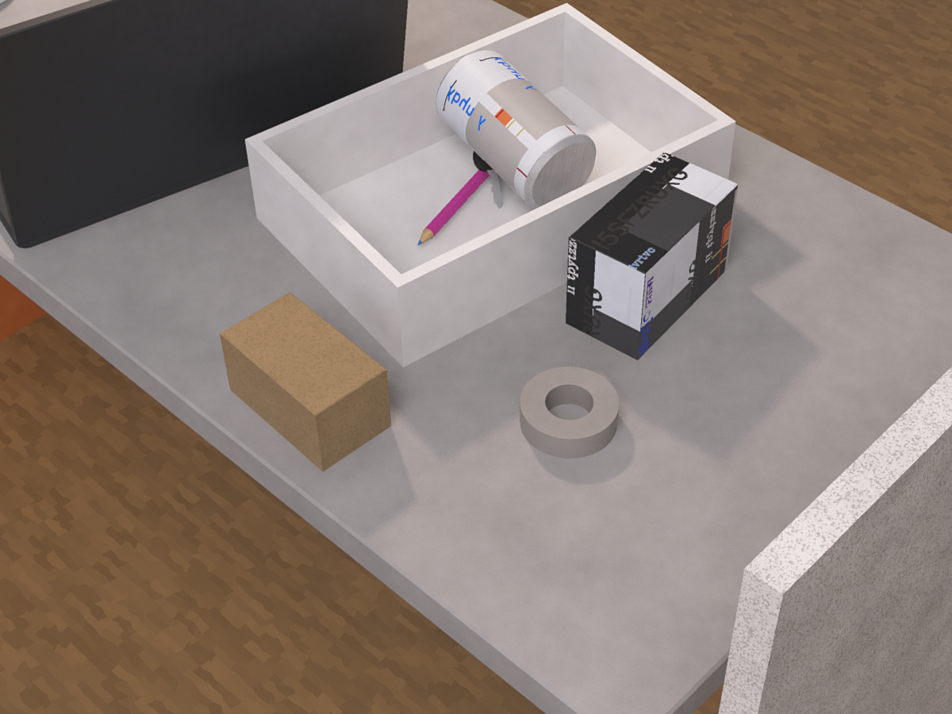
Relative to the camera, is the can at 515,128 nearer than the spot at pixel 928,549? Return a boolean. False
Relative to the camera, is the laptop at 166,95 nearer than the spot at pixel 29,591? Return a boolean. True
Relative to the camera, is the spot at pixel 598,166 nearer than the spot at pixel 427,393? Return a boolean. False
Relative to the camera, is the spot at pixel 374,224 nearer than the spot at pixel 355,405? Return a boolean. False
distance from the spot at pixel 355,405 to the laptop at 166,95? 294 millimeters.
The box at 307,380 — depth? 980 millimeters.
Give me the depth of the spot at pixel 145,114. 1116 millimeters.
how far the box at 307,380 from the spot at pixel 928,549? 396 millimeters.
